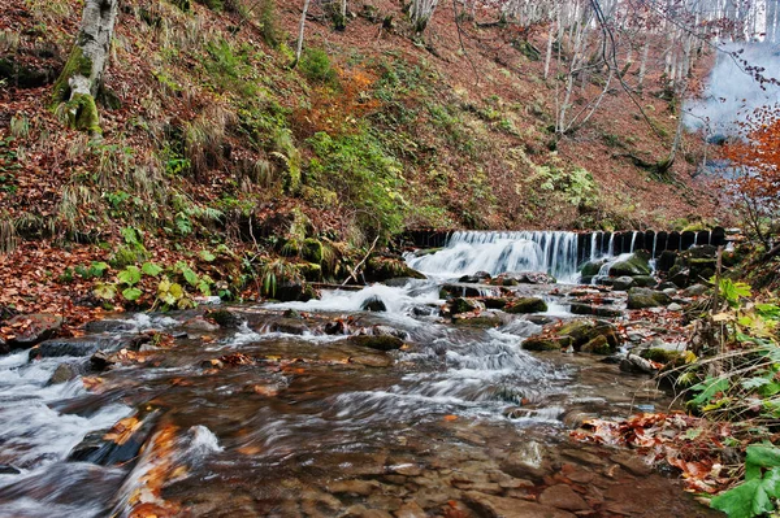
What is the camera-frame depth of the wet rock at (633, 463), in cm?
264.5
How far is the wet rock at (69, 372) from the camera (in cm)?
417.6
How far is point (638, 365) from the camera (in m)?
4.836
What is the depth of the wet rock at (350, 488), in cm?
231.2
